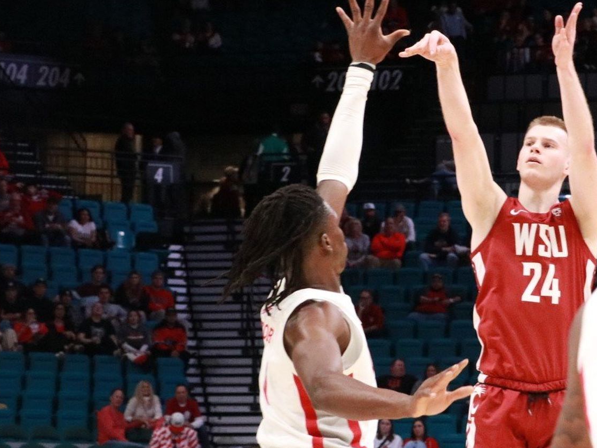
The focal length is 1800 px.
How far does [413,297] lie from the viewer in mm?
22917

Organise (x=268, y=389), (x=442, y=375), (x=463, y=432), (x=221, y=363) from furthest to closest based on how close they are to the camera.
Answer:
1. (x=221, y=363)
2. (x=463, y=432)
3. (x=268, y=389)
4. (x=442, y=375)

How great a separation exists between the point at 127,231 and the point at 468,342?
5.83m

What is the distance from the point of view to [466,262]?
23262 mm

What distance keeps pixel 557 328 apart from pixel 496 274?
1.08 ft

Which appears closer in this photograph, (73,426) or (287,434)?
(287,434)

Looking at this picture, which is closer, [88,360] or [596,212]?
[596,212]

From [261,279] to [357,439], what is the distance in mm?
20373

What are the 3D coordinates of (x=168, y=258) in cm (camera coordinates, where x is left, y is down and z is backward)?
(185, 48, -2596)

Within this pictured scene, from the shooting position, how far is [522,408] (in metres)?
7.01

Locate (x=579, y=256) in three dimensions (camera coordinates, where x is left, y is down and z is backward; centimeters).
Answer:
(-112, 13, -719)

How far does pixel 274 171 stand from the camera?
26606 mm

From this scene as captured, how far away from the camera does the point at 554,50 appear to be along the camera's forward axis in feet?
22.7

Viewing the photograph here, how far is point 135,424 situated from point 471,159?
45.5 ft

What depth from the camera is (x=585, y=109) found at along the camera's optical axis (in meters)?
6.90

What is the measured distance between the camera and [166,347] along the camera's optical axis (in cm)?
2264

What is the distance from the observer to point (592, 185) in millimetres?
7032

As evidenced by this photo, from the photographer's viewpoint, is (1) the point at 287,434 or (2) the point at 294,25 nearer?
(1) the point at 287,434

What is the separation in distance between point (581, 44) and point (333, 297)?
867 inches

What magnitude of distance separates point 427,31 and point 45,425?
37.5ft

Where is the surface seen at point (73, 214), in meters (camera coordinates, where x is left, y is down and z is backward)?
(3.07, -0.13, -24.85)

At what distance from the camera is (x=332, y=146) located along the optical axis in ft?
22.5

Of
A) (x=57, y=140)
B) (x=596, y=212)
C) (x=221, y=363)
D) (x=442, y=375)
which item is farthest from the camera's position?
(x=57, y=140)
